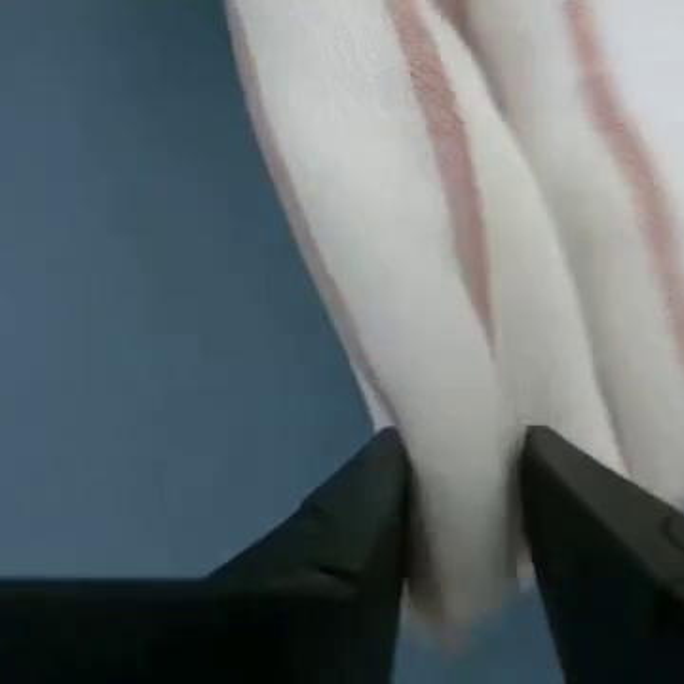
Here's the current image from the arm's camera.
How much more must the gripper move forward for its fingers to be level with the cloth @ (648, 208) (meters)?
0.046 meters

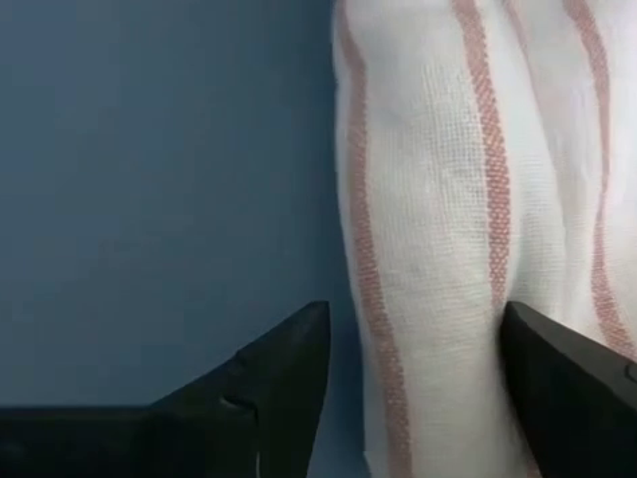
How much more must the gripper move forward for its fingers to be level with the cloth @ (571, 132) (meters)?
0.033 meters

